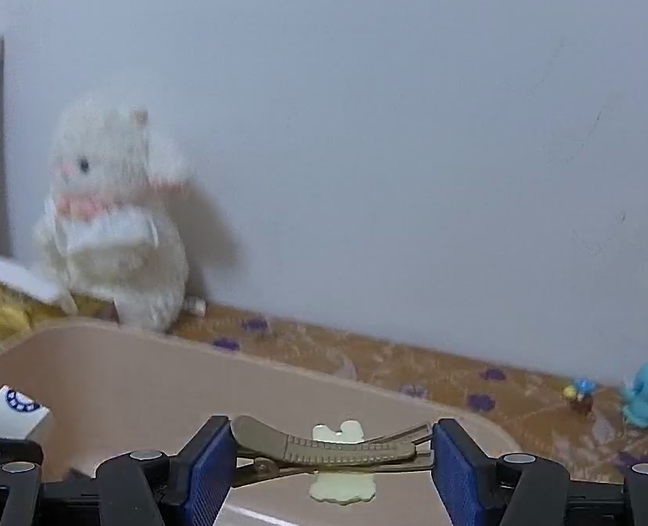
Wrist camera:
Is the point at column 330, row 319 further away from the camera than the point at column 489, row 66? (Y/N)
Y.
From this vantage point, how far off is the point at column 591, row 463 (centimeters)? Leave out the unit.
44.5
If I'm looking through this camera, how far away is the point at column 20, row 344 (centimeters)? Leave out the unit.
31.9
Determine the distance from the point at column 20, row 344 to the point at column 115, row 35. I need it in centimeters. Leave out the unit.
38.1
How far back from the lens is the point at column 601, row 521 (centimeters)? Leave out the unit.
8.4
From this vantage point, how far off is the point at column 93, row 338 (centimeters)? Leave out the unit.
34.6
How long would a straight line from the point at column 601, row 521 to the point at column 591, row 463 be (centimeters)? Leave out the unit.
42.4
